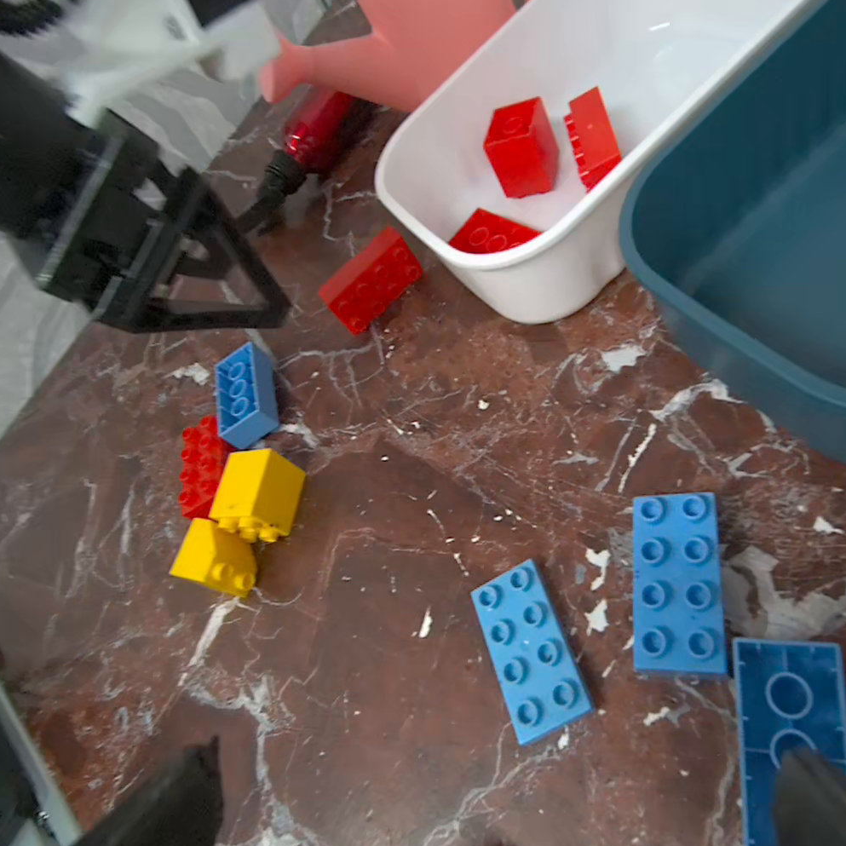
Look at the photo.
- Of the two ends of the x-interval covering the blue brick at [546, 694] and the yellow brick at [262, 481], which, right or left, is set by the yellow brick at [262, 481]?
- left
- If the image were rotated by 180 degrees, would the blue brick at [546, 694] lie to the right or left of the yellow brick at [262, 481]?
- left
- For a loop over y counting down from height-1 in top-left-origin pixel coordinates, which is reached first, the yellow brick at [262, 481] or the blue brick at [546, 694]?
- the blue brick
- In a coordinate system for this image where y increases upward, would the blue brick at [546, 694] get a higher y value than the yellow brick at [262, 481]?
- no
